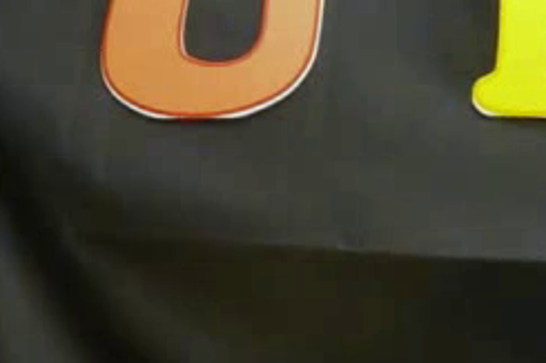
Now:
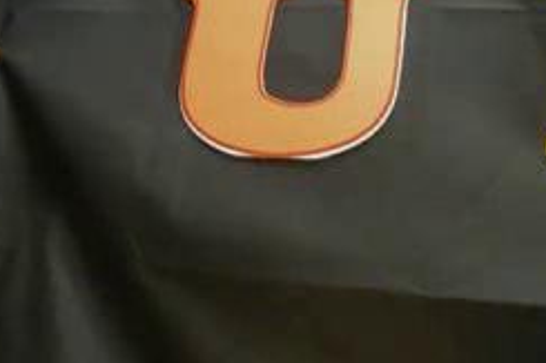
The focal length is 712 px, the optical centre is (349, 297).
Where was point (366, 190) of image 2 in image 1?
[289, 147]
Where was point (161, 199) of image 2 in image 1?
[85, 166]
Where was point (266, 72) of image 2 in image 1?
[186, 34]
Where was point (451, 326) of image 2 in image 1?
[379, 283]
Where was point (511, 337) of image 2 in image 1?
[441, 292]
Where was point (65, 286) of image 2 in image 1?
out of view
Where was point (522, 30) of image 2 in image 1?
out of view
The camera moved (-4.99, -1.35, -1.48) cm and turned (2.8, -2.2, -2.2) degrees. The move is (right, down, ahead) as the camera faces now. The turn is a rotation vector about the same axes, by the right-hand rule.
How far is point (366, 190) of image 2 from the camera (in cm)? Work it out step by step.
In image 1: (289, 147)
Lens distortion: too large to triangulate
Estimated depth ≈ 78.5 cm
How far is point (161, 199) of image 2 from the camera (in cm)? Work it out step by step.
In image 1: (85, 166)
Lens distortion: too large to triangulate
Estimated depth ≈ 82.8 cm
